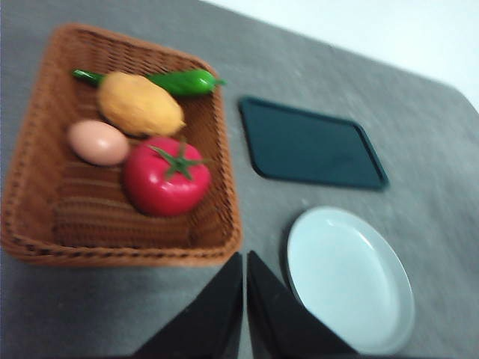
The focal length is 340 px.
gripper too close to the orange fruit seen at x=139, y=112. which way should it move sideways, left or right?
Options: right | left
right

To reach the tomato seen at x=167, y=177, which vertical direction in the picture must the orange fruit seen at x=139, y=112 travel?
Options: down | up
down

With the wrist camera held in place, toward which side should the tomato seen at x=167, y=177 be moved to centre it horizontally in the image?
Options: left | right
right

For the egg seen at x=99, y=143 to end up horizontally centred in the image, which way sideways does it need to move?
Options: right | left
right

